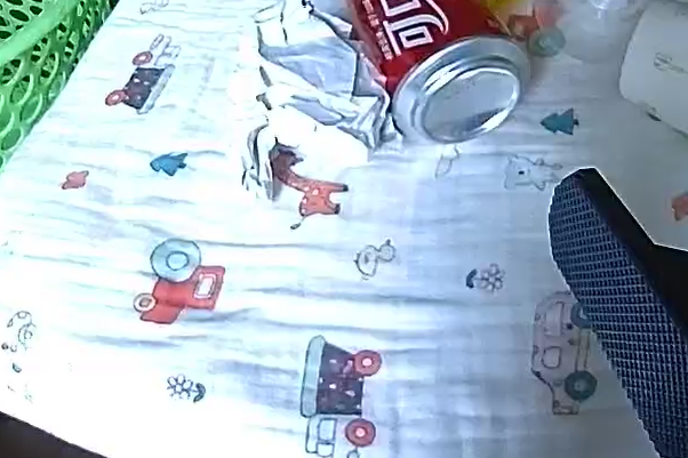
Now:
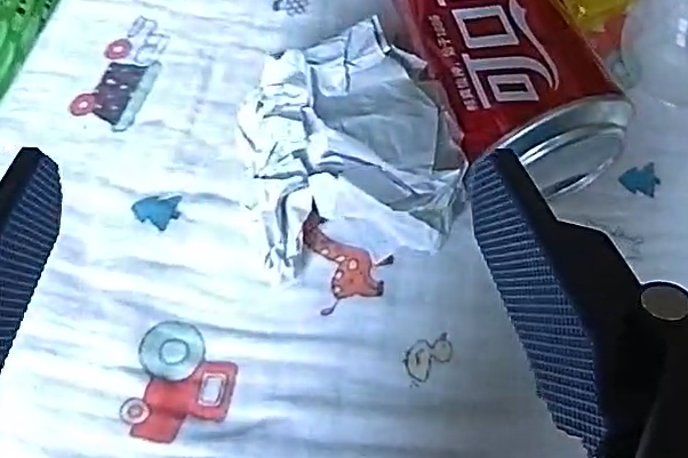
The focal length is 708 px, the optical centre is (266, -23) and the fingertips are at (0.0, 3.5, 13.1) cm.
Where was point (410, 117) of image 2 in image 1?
[333, 58]
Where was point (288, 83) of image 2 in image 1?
[249, 47]
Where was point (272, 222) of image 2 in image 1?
[246, 152]
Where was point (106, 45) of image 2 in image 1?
[133, 56]
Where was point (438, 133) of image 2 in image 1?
[356, 70]
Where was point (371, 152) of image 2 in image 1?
[308, 87]
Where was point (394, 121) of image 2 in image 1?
[320, 61]
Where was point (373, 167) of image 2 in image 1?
[314, 102]
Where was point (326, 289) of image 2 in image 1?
[294, 210]
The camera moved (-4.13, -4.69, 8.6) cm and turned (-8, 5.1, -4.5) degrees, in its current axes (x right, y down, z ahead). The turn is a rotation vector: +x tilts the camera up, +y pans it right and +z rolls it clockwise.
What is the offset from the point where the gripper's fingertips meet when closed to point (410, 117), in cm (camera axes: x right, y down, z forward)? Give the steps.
In image 1: (333, 58)
Lens distortion: small
Corrected for the turn = (333, 58) rotated by (8, -5.1, 4.5) degrees = (267, -39)
Shift in y = -39 - 117 = -156 px
Pixels from centre = -39 - (-23) = -16 px
Depth = (focal length * move down - pixels from centre * move ahead) / shift = (708 * (-4.69) - (-16) * 8.6) / (-156) = (-3320.52 - (-137.6)) / (-156) = -3182.92 / (-156) = 20.4 cm
Right of the camera: about 4.3 cm
Down from the camera: about 4.1 cm
Offset = (right, down, depth) - fingertips = (4.3, 4.1, 20.4) - (0.0, 3.5, 13.1) = (4.3, 0.6, 7.3) cm
Would closing now pinch that exact spot? no
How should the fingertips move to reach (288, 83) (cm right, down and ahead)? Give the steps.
In image 1: (249, 47)
Lens distortion: small
Corrected for the turn = (249, 47) rotated by (8, -5.1, 4.5) degrees = (184, -56)
Shift in y = -56 - 83 = -139 px
Pixels from centre = -56 - (-23) = -33 px
Depth = (focal length * move down - pixels from centre * move ahead) / shift = (708 * (-4.69) - (-33) * 8.6) / (-139) = (-3320.52 - (-283.8)) / (-139) = -3036.72 / (-139) = 21.8 cm
Right of the camera = (x - centre x) * depth / focal length = (288 - 266) * 21.8 / 708 = 0.7 cm
Down from the camera = (y - centre y) * depth / focal length = (83 - (-23)) * 21.8 / 708 = 3.3 cm
Offset = (right, down, depth) - fingertips = (0.7, 3.3, 21.8) - (0.0, 3.5, 13.1) = (0.7, -0.2, 8.7) cm
Would closing now pinch that exact spot? no
